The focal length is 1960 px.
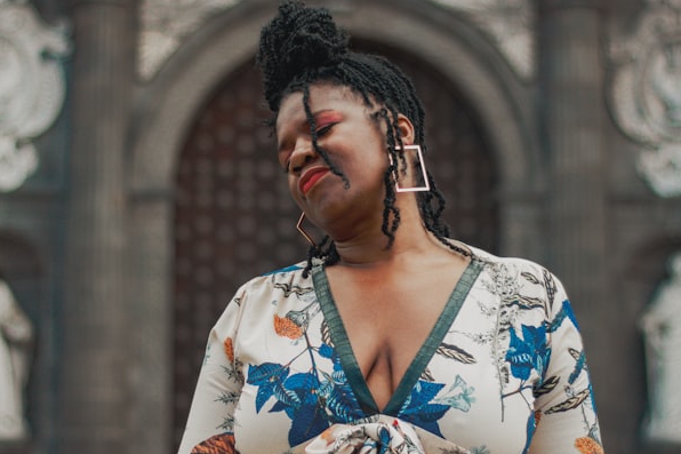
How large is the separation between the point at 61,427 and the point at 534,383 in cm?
1416

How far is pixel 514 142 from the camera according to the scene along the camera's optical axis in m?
18.1

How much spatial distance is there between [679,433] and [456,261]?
14.3 m

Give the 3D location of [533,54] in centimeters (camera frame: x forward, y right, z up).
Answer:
(1818, 178, 160)

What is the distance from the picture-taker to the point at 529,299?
141 inches

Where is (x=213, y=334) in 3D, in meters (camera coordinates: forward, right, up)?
(3.62, -0.24, -0.20)

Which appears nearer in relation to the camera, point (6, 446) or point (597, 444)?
point (597, 444)

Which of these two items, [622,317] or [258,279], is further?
[622,317]

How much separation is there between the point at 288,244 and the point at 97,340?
81.5 inches

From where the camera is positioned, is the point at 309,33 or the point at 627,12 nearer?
the point at 309,33

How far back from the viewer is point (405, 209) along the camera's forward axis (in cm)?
359

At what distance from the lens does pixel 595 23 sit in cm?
1810

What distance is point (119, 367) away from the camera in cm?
1734

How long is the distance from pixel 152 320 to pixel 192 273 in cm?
75

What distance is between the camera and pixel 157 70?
18.0 metres

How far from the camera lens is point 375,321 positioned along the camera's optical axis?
11.4 ft

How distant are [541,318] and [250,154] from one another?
14.8 meters

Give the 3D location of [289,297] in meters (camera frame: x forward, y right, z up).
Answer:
(3.58, -0.09, -0.13)

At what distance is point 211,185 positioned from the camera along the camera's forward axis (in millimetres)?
18243

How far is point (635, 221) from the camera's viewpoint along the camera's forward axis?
59.3ft

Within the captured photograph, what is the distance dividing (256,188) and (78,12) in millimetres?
2313
